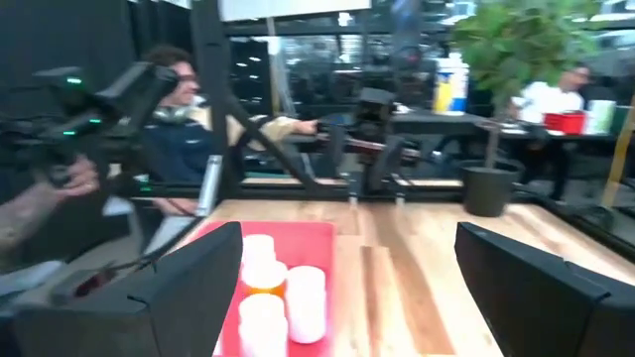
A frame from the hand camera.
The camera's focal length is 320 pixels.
Where along the depth axis is the surface at column 486, row 287, counting from the camera in cm? Format: JSON
Answer:
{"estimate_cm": 9.0}
Which is farther from the spot the photo was taken from, the surface at column 279, row 278 or the surface at column 558, row 310? Format: JSON
Answer:
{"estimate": "surface at column 279, row 278"}
What's the camera depth reading for the surface at column 90, row 52 in cm? Format: JSON
Answer:
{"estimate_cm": 211.4}
What is the distance between the camera and the surface at column 447, row 214 in cm? Format: JSON
Answer:
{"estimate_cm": 68.6}
dist the surface at column 453, row 260 to the surface at column 90, row 52 in cm? Format: JSON
Answer:
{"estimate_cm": 257.3}
